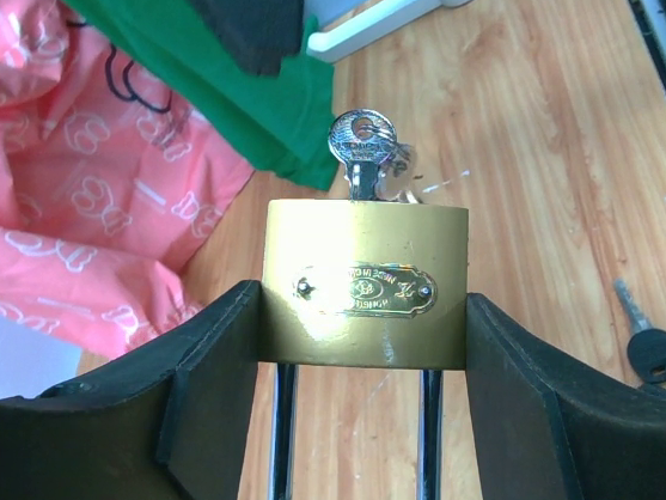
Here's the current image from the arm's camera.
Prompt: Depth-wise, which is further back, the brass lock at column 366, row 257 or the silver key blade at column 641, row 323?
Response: silver key blade

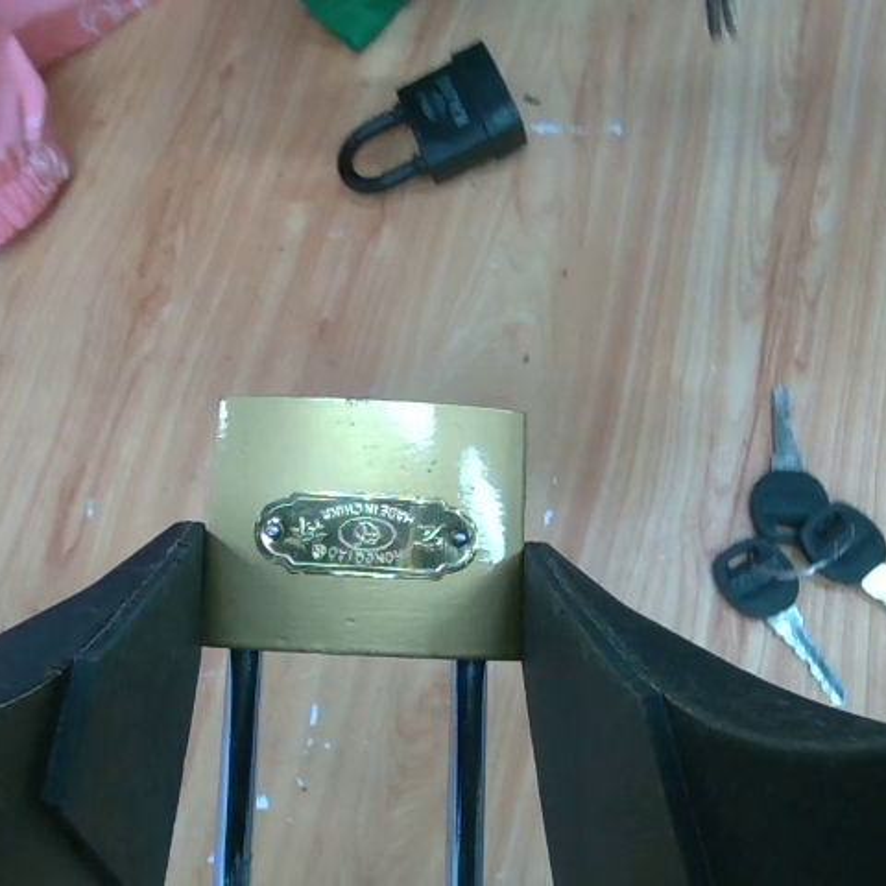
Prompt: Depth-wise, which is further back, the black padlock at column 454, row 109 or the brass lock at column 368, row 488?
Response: black padlock

